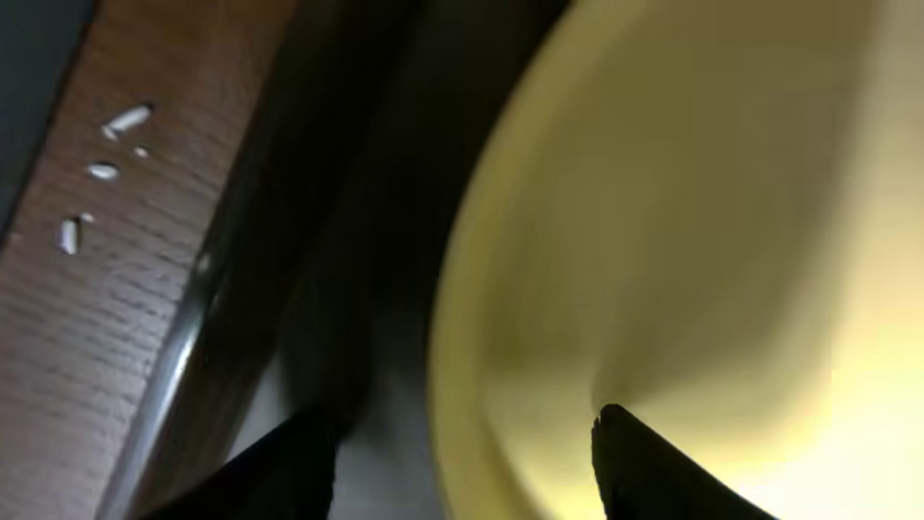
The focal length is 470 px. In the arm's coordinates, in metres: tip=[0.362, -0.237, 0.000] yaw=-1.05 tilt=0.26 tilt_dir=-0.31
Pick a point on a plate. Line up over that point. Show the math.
Plate: at (693, 217)
Where the gripper would land: (459, 420)
Gap right in the picture ≈ 0.049 m
Gap up in the picture ≈ 0.041 m
Picture right, in the arm's axes = (cos(yaw), sin(yaw)) = (cos(-1.05), sin(-1.05)) = (0.498, -0.867)
Picture up, in the arm's axes = (-sin(yaw), cos(yaw)) = (0.867, 0.498)
Move = gap right × picture right + gap up × picture up = 0.049 × (0.498, -0.867) + 0.041 × (0.867, 0.498) = (0.060, -0.022) m
Target = tip + move = (0.362, -0.237) + (0.060, -0.022) = (0.422, -0.259) m
Distance to move = √(0.060² + (-0.022)²) = 0.064 m
Already lined up (within 0.02 m)? 0.064 ≥ 0.02, so no
